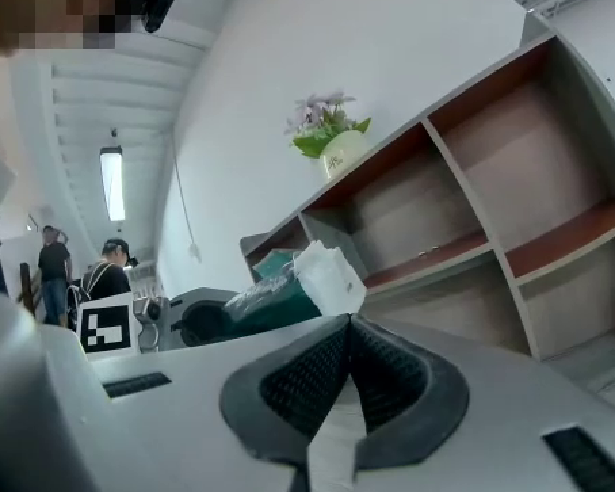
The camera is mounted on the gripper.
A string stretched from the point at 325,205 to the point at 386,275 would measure 21.4 cm.
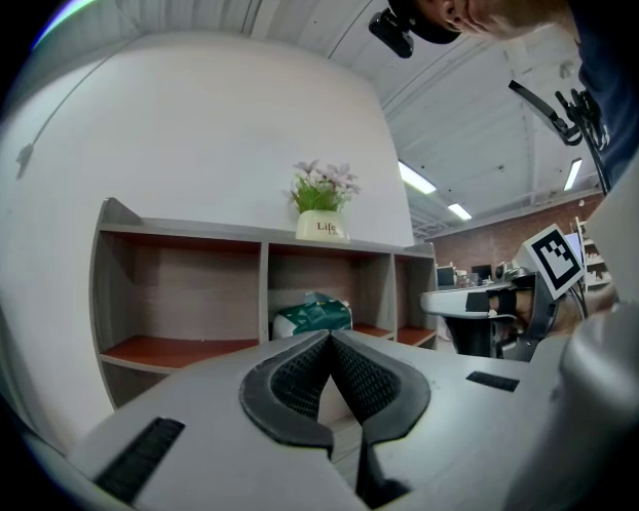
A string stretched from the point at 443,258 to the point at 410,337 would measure 524.0 cm.
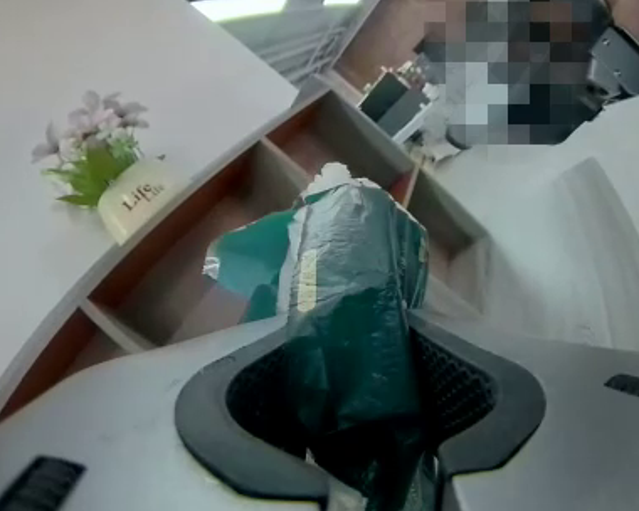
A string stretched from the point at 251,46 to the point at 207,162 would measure 311.6 cm.
